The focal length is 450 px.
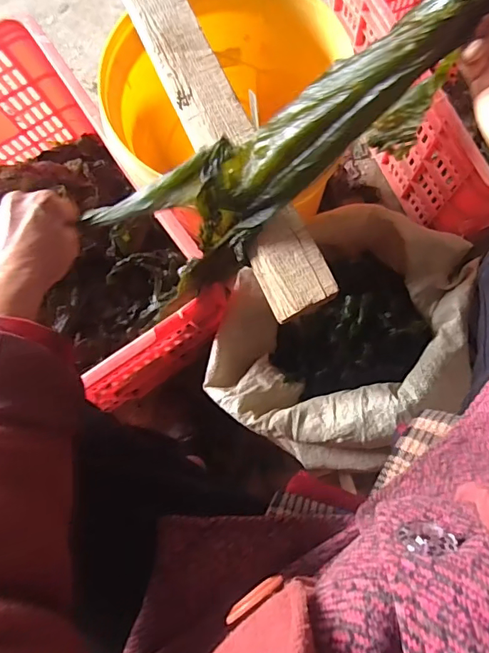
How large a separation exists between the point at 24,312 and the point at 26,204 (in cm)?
10.1

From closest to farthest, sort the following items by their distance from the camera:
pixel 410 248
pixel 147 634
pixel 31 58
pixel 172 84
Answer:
pixel 147 634
pixel 172 84
pixel 410 248
pixel 31 58

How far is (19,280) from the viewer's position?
0.364m

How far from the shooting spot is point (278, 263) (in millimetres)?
420

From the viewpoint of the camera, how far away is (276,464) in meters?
0.774

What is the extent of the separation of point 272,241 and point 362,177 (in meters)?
0.543

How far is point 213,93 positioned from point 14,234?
0.768 ft

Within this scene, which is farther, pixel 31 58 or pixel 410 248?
pixel 31 58

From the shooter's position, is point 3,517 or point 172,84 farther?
point 172,84

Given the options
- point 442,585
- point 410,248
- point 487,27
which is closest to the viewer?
point 442,585

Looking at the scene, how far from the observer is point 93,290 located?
77.5cm

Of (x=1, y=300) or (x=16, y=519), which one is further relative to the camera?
(x=1, y=300)

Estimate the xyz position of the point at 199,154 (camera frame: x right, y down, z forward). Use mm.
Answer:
(-39, -157, 398)

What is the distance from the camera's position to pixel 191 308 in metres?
0.557

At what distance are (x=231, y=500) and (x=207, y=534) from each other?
424 mm

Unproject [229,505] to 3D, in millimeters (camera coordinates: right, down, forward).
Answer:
(-18, 282, 776)

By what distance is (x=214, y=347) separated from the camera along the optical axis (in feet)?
2.162

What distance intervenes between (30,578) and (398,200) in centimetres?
81.0

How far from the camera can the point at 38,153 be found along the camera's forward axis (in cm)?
88.4

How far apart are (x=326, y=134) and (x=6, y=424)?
0.293m

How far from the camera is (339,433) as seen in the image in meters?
0.591

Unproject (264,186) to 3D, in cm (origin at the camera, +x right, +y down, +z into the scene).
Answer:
(1.9, -12.3, 37.9)

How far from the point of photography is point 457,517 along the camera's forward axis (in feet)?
0.669
